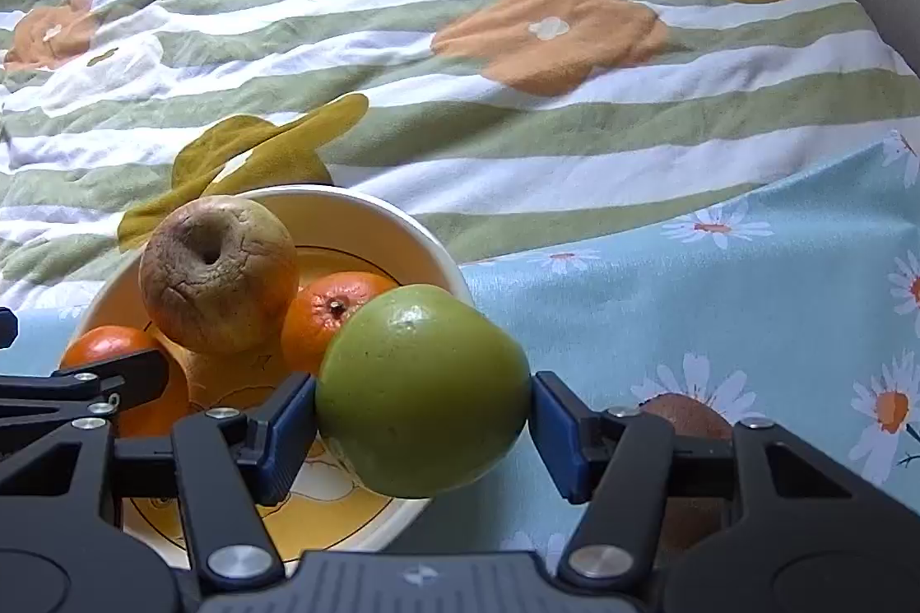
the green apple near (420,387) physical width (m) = 0.044
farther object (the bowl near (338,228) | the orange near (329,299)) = bowl
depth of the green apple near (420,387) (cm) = 12.0
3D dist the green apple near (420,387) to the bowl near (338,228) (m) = 0.183
